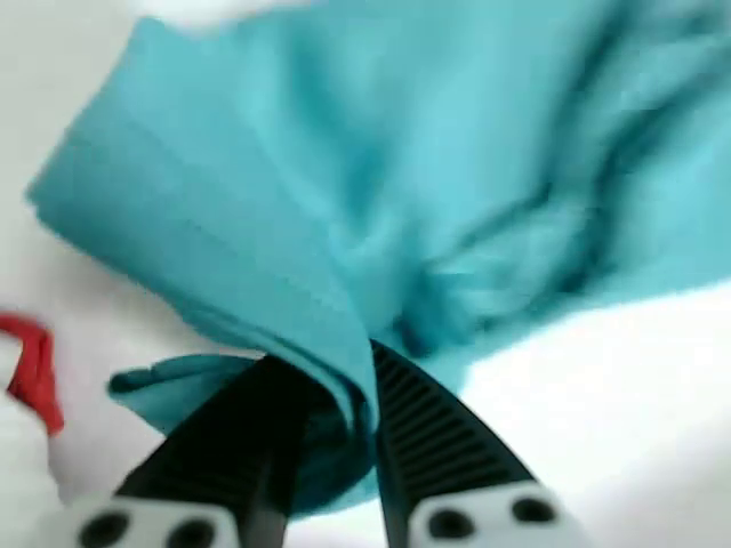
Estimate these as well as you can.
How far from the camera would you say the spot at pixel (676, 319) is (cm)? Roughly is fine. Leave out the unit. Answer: 19
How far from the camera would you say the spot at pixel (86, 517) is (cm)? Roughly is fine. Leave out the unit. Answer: 7
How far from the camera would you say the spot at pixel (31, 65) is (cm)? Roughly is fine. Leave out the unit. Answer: 14
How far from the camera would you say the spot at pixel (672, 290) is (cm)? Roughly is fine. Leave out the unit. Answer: 18
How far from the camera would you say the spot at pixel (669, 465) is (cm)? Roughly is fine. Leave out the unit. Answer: 23
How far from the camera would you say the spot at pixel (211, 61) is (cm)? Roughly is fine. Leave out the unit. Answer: 13
